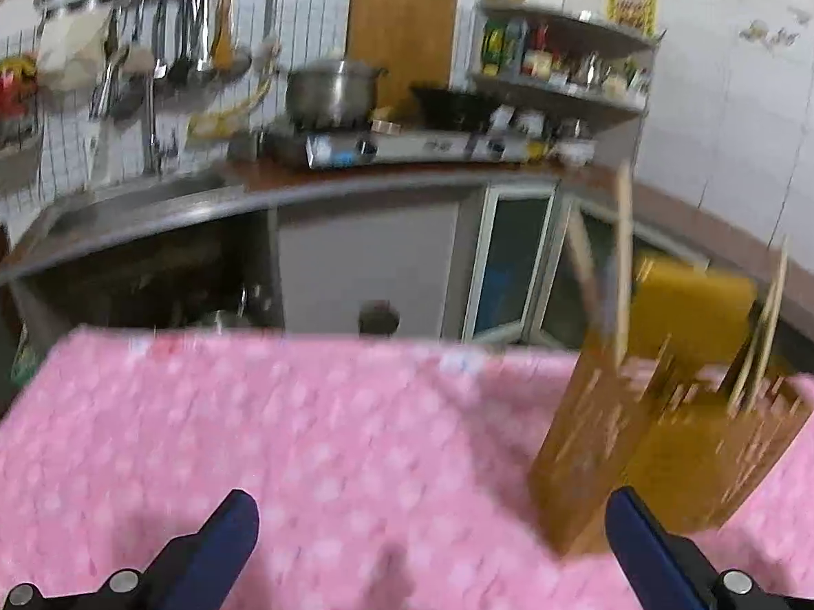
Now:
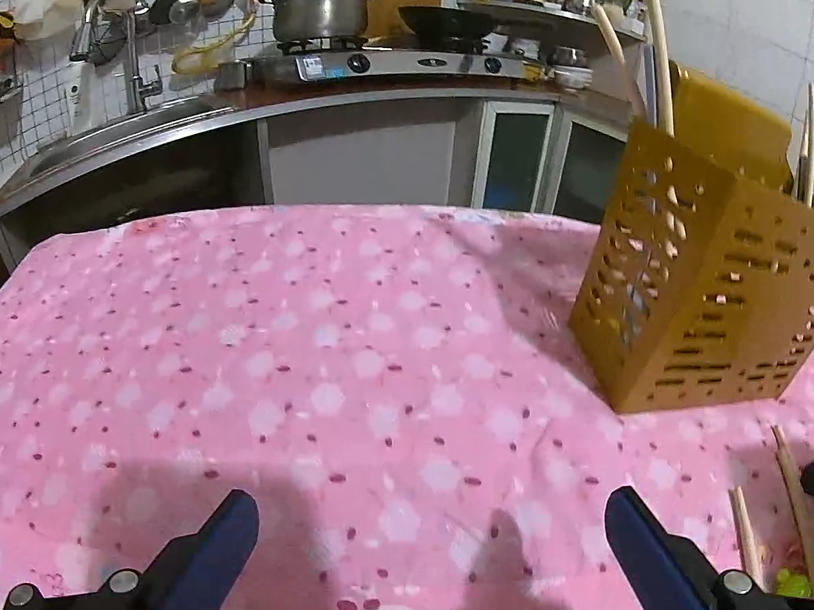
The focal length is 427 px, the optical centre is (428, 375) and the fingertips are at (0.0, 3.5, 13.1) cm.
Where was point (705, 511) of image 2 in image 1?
out of view
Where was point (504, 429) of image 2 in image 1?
[460, 580]
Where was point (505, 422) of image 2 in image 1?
[462, 574]
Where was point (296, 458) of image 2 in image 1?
[304, 597]
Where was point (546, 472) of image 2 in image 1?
out of view
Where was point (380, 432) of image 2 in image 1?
[369, 580]
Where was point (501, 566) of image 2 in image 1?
out of view
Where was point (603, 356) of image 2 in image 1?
[554, 507]
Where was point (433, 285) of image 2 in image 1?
[416, 440]
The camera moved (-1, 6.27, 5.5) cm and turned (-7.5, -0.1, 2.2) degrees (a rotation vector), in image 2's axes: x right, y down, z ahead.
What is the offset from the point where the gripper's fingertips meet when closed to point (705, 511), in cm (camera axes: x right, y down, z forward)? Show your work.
Match in image 1: out of view, so can't triangulate
Depth: about 16.0 cm
Right of the camera: about 12.8 cm
Down from the camera: about 6.3 cm
Offset = (right, down, depth) - fingertips = (12.8, 6.3, 16.0) - (0.0, 3.5, 13.1) = (12.8, 2.8, 2.9) cm
Would the fingertips close on that exact spot? no
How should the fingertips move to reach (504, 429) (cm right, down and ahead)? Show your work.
Match in image 1: (460, 580)
Lens distortion: too large to triangulate
Depth: about 18.4 cm
Right of the camera = (x - centre x) * depth / focal length = (504 - 428) * 18.4 / 427 = 3.3 cm
Down from the camera = (y - centre y) * depth / focal length = (429 - 375) * 18.4 / 427 = 2.3 cm
Offset = (right, down, depth) - fingertips = (3.3, 2.3, 18.4) - (0.0, 3.5, 13.1) = (3.3, -1.2, 5.3) cm
Would the fingertips close on that exact spot? no
